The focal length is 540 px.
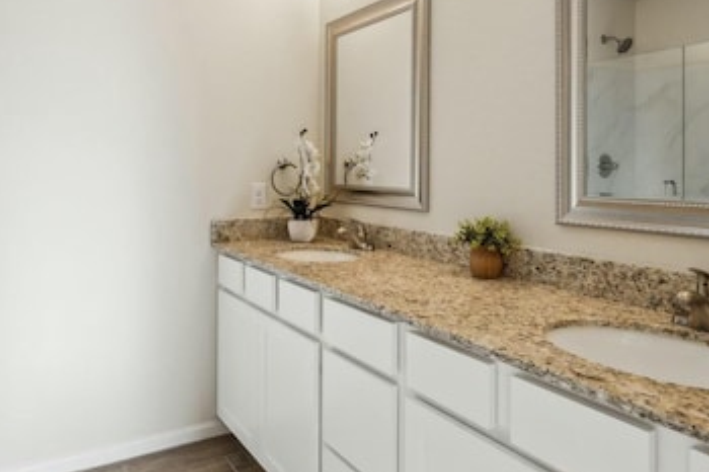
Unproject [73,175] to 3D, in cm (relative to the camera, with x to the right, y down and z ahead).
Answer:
(-117, -26, 214)

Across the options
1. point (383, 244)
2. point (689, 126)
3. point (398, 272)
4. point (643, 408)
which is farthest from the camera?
point (383, 244)

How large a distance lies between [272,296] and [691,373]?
4.16ft

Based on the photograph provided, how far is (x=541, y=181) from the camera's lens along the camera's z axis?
1706 millimetres

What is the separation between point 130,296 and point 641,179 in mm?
1977

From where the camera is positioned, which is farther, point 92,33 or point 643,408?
point 92,33

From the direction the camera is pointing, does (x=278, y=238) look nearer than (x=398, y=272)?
No

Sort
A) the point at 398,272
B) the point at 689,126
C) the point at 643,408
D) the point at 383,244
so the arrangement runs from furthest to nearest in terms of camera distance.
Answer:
the point at 383,244 → the point at 398,272 → the point at 689,126 → the point at 643,408

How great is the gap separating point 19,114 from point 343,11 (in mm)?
1515

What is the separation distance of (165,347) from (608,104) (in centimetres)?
201

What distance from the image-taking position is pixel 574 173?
1.60 m

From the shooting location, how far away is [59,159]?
6.88 ft

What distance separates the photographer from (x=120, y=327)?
2.33 metres

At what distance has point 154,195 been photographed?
2.34 m

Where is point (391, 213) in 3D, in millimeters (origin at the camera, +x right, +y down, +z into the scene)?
(149, -107, 2347)

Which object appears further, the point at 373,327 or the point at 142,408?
the point at 142,408

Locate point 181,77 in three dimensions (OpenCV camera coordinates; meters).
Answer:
(-0.80, -0.73, 2.34)

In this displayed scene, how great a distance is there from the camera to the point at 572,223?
1623 millimetres

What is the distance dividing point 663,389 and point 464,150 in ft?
3.79

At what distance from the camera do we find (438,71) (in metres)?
2.03

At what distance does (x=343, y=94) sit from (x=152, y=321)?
1.38 m

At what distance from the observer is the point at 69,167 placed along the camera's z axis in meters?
2.12

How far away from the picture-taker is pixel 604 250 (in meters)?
1.57
